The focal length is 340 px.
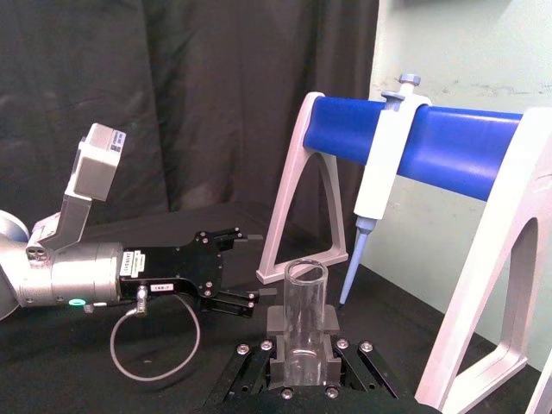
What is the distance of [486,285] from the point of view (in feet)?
0.835

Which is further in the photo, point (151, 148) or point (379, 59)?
point (379, 59)

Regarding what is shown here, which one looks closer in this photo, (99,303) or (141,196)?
(99,303)

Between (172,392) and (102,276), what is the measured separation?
13.6 centimetres

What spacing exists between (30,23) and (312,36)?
52.8 centimetres

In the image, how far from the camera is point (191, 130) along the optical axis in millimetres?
737

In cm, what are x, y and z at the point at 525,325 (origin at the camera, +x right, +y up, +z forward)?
(24.9, -11.7, 33.4)

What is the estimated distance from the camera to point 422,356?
396mm

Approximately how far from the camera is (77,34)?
1.860 feet

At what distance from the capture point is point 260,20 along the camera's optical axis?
71.1 cm

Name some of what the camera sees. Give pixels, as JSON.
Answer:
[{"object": "test tube", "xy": [304, 315]}]

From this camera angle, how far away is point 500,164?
0.259 m

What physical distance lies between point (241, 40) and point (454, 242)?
63.3 centimetres

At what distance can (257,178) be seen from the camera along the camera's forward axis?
853 mm

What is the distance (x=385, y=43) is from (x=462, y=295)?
27.32 inches

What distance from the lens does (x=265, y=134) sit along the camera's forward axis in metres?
0.811

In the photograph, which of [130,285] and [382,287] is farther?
[382,287]

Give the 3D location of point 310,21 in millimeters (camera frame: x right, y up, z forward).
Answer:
(76, 407, 739)
